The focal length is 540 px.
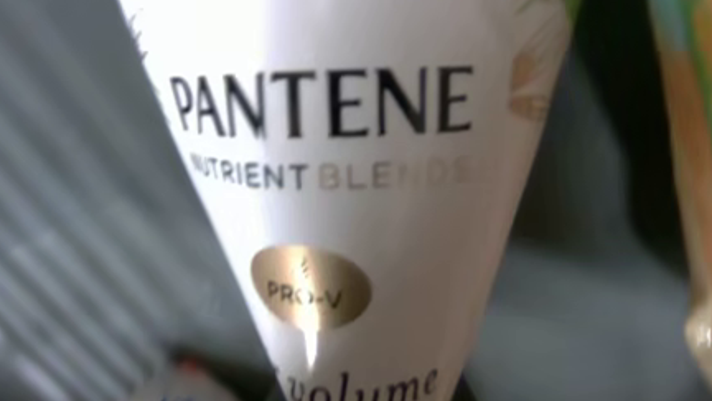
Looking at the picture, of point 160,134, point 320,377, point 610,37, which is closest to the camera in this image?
point 320,377

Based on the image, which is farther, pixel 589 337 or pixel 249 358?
pixel 249 358

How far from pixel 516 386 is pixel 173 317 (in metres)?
0.089

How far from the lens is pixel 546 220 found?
0.337 ft

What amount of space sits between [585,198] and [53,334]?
151mm

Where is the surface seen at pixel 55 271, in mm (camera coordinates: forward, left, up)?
(144, 81, -19)

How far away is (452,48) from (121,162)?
0.300 ft

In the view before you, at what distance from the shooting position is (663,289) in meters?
0.104

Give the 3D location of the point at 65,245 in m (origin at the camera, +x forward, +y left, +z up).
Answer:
(0.137, 0.075, -0.011)

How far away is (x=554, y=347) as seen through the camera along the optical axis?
0.388ft

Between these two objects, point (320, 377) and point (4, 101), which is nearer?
point (320, 377)

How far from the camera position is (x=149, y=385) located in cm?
14.6

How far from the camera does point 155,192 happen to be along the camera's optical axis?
12.1 centimetres

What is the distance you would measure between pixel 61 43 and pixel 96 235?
4.9cm

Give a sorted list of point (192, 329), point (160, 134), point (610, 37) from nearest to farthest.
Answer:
point (610, 37) → point (160, 134) → point (192, 329)

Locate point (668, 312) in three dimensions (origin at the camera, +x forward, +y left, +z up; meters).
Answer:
(0.107, -0.063, -0.022)

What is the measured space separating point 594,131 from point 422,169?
0.171 ft

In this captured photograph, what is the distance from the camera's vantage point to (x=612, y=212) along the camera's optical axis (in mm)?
99

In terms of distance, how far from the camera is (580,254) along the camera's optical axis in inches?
4.13

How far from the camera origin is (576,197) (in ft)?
0.324

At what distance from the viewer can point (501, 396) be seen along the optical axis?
5.11 inches

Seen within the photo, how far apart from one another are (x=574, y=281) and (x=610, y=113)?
3.6 centimetres
